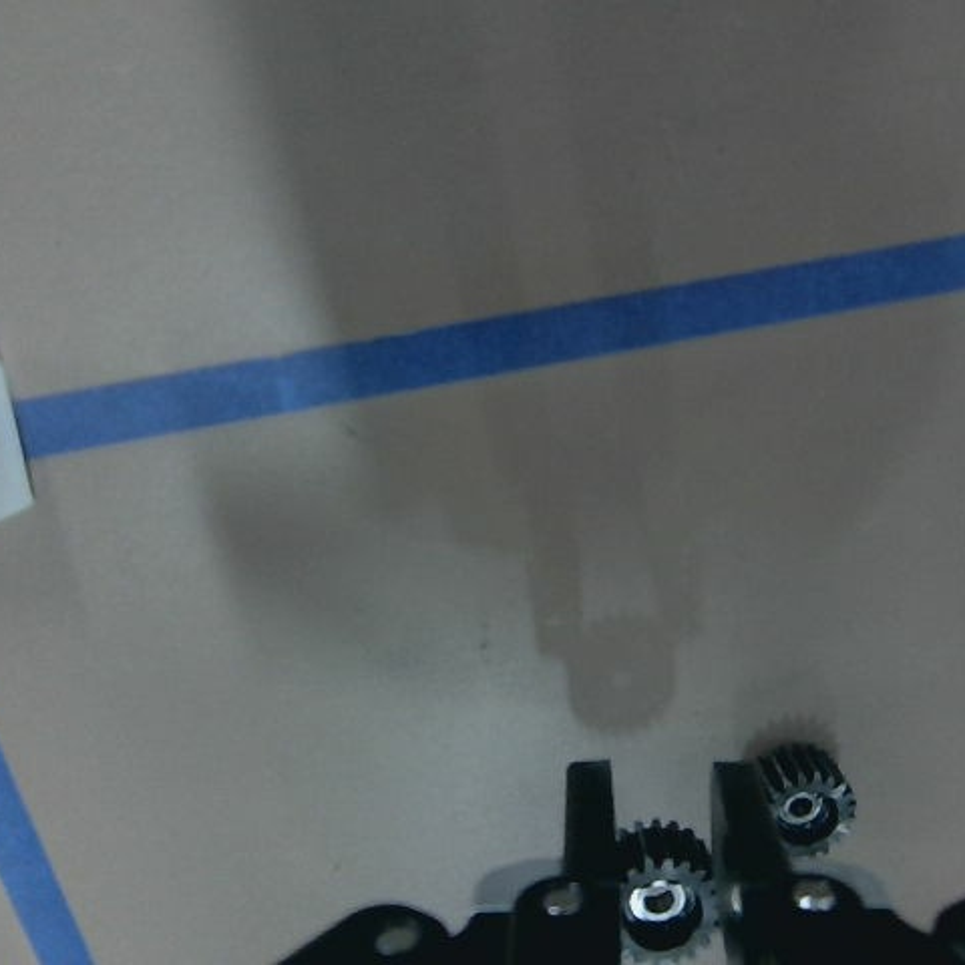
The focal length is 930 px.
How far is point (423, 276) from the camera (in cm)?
15.6
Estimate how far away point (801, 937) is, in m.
0.106
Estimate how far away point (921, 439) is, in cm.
17.9
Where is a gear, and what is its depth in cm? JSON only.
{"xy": [809, 793], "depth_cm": 19.1}
